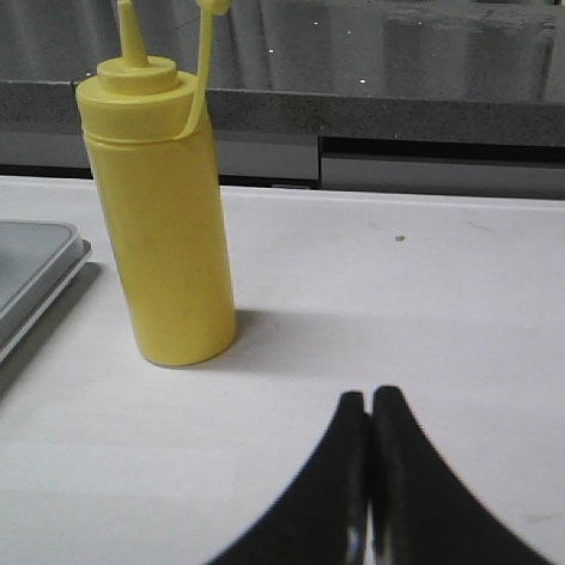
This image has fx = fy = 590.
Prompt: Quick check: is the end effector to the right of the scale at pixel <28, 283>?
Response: Yep.

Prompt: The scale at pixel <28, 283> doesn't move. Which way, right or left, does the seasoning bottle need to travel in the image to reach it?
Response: Left.

